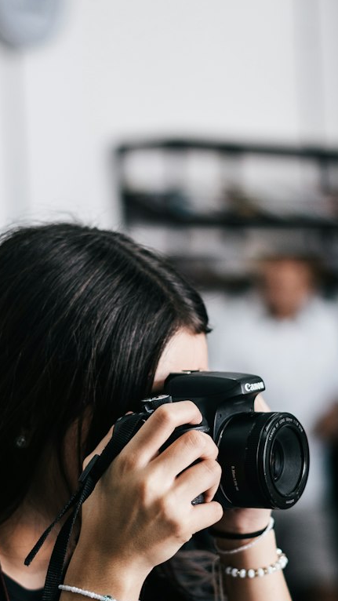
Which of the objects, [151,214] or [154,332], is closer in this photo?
[154,332]

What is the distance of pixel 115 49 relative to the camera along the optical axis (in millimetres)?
5248

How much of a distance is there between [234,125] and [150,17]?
650mm

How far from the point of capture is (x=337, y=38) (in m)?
6.56

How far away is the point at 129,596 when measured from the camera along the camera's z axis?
835 mm

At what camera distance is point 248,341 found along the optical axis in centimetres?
410

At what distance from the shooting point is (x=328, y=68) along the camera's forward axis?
6.48 metres

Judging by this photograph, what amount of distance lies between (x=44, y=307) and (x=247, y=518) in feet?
0.74

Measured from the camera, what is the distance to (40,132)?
4824 millimetres

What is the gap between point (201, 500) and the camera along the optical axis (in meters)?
0.91

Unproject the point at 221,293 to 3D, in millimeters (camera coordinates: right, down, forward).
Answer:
(202, -28, 5335)

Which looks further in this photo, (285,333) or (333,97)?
(333,97)

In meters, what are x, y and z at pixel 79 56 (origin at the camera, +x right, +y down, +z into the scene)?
(-0.32, -0.88, 5.07)

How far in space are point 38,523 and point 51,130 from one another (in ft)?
13.0

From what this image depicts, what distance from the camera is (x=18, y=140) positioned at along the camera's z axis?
4723mm

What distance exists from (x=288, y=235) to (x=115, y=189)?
1.12 meters

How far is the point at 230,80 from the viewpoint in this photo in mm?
5857

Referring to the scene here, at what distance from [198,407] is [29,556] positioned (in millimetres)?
151

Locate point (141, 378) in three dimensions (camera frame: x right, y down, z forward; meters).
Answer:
(-0.02, 0.05, 0.95)

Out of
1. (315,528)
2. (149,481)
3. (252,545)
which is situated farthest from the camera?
(315,528)

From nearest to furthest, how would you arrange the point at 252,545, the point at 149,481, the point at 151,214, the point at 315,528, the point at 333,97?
1. the point at 149,481
2. the point at 252,545
3. the point at 315,528
4. the point at 151,214
5. the point at 333,97

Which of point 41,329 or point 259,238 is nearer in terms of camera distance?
point 41,329

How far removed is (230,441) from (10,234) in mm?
232
